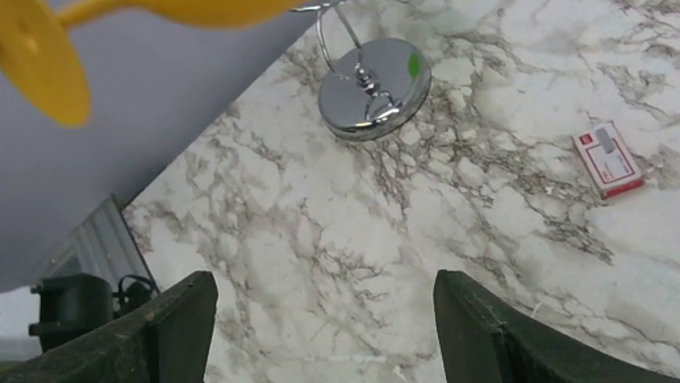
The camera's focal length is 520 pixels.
1. Along the approach direction, how far must the gripper still advance to reach the small red-white box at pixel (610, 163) in inches? Return JSON.
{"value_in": 9.6}
2. gripper to the small red-white box: go left or go right? Return JSON.
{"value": "right"}
